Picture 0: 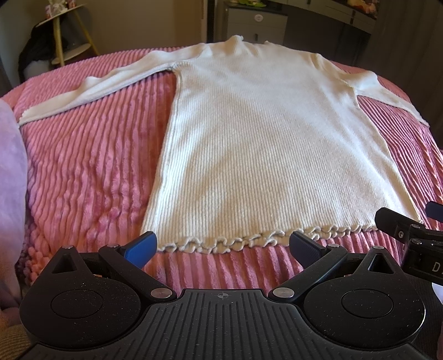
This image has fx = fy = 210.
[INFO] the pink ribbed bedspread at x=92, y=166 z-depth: 0.23 m
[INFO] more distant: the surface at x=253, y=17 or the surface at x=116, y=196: The surface at x=253, y=17
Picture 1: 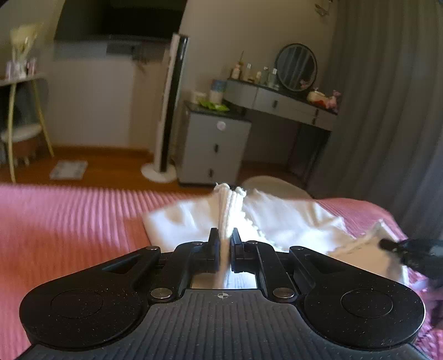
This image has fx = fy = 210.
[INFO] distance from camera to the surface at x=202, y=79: 1.45 m
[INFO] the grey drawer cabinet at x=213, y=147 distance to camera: 1.30 m
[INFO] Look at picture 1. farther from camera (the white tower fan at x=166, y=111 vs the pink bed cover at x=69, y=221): The white tower fan
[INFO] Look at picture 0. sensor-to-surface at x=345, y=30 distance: 1.33 m
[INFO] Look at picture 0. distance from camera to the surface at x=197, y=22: 1.40 m
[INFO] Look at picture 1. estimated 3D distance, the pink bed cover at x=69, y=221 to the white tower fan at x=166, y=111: 1.11 m
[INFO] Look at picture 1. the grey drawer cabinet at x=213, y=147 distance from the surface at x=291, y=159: 1.11 m
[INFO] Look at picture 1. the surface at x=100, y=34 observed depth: 1.01 m
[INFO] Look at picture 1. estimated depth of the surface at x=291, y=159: 2.09 m
